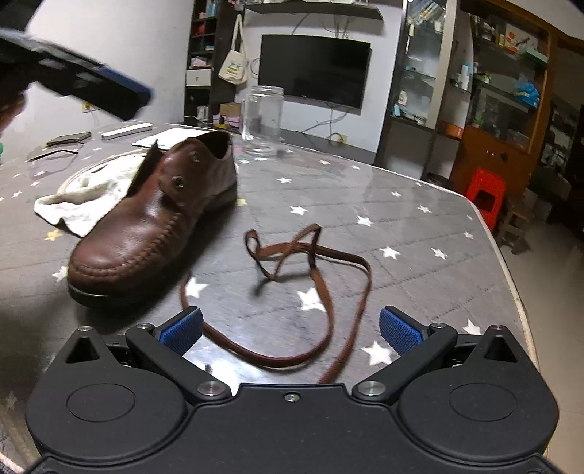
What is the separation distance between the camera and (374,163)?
1.98 meters

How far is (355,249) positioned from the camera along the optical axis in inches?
11.86

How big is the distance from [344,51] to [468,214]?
7.017 feet

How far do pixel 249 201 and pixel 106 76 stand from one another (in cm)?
26.5

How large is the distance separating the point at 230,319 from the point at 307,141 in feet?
7.44

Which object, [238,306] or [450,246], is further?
[450,246]

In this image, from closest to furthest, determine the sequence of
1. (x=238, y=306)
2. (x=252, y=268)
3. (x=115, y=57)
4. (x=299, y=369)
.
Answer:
(x=299, y=369) → (x=238, y=306) → (x=252, y=268) → (x=115, y=57)

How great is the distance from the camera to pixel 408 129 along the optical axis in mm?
1894

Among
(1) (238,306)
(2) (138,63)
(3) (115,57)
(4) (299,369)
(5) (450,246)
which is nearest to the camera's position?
(4) (299,369)

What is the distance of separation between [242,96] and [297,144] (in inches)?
39.11

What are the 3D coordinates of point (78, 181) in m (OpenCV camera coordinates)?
(-0.368, -0.105, 0.351)

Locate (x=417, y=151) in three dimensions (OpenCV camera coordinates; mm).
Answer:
(1012, -748, 1973)

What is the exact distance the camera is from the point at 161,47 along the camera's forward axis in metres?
1.82

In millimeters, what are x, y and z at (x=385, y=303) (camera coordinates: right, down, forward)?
(85, 56, 236)

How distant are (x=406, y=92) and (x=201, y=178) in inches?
77.50

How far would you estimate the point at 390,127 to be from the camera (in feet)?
6.22

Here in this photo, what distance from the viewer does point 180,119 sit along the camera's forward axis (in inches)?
98.59

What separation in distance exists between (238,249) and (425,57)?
206.3 centimetres

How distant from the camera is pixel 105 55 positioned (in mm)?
1387

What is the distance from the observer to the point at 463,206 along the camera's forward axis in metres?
0.48

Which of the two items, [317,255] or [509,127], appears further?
[509,127]

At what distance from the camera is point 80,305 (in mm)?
176

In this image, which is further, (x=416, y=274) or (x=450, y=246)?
(x=450, y=246)
